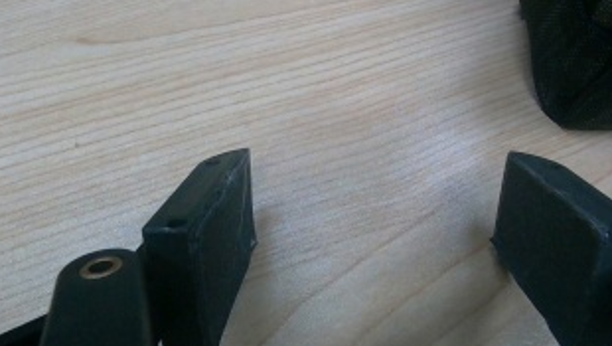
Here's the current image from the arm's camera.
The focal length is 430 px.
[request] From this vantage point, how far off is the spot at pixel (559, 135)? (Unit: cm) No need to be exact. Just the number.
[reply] 12
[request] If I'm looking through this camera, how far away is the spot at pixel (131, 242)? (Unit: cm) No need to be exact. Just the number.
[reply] 11
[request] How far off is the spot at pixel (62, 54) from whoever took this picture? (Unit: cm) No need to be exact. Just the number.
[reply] 14
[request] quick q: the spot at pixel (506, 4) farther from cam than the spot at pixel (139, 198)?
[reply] yes
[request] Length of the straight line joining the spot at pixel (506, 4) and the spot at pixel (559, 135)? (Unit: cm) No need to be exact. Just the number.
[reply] 5
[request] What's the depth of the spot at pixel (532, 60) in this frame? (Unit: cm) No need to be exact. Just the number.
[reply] 13
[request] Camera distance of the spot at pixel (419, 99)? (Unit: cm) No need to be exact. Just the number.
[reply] 13
